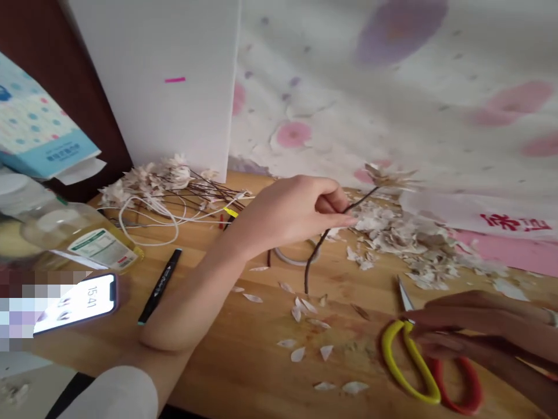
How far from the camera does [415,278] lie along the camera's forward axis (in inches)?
16.46

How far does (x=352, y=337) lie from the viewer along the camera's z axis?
307 mm

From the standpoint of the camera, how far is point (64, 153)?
0.215 meters

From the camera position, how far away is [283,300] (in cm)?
31.3

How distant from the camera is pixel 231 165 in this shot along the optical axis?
54.5 centimetres

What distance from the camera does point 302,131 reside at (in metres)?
0.459

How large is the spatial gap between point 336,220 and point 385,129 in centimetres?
39.2

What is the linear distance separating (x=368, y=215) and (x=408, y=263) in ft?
0.455

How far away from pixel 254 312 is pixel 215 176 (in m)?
0.398

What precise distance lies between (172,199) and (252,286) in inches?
12.60

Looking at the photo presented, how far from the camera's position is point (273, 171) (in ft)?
1.839

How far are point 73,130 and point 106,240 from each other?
10.04 inches

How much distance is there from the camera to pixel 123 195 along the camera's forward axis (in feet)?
1.124

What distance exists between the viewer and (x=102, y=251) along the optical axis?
194 millimetres

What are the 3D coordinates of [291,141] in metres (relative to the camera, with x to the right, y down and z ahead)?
(0.026, -0.224, 0.479)

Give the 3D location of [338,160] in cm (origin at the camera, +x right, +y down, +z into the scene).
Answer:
(14.5, -16.7, 53.6)

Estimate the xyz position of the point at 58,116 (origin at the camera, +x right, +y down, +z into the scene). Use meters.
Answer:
(-0.327, -0.189, 0.200)
